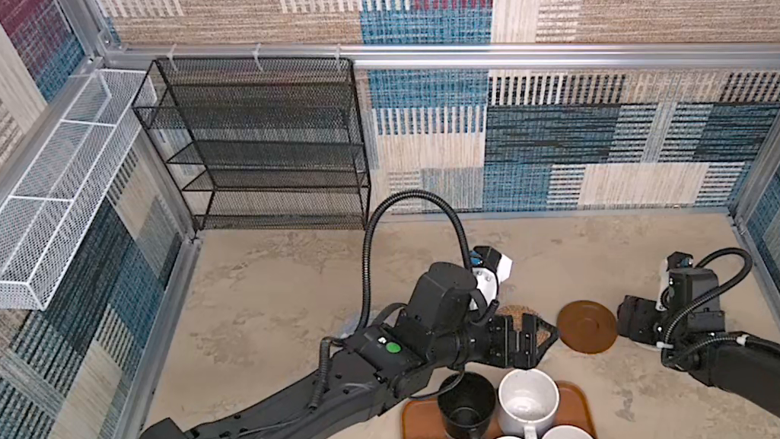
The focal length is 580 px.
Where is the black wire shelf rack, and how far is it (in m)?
(249, 144), 1.115 m
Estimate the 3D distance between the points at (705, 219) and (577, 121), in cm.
37.4
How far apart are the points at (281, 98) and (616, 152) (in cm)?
65.2
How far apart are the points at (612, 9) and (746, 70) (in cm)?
28.5
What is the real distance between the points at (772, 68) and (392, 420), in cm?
89.2
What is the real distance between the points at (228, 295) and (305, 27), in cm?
51.7
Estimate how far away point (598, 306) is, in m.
1.07
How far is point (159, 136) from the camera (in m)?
1.09
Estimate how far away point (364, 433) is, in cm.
92.6
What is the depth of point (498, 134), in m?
1.12
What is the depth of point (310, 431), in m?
0.52
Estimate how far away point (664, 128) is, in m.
1.12
